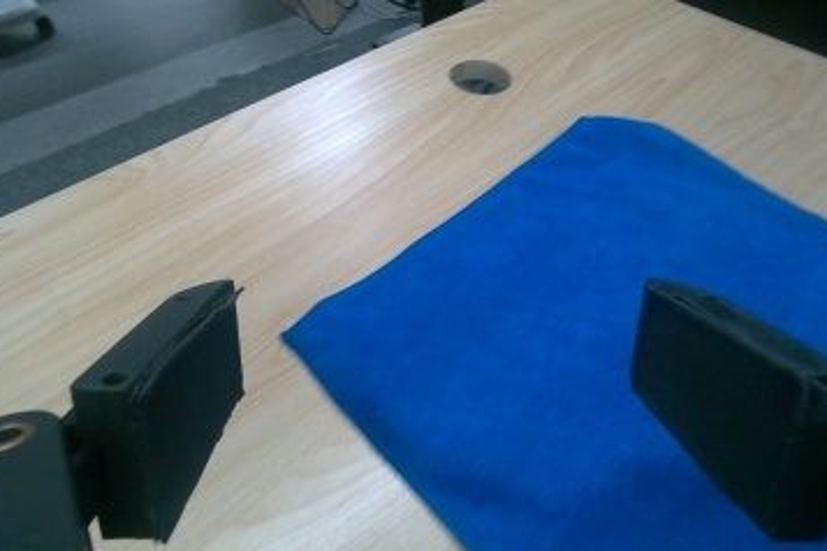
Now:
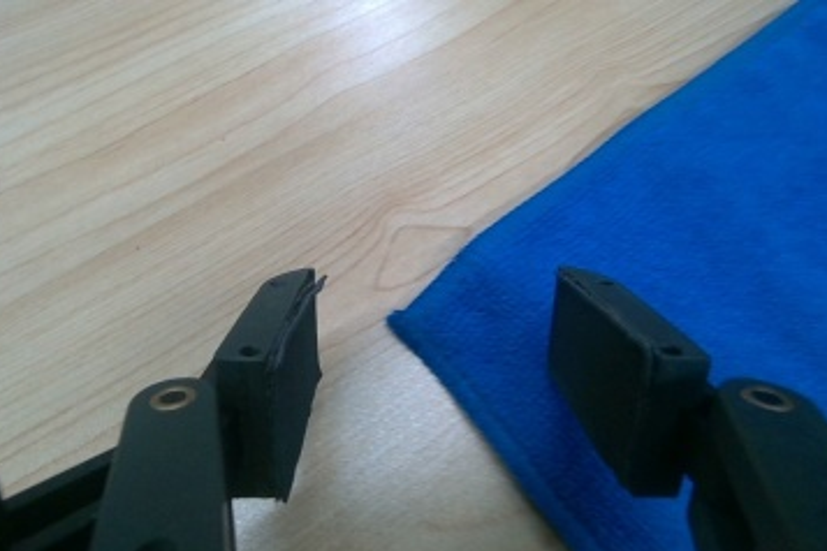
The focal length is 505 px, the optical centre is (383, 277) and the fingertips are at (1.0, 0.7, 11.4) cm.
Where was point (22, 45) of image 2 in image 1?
[72, 233]
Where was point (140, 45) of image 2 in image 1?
[146, 226]
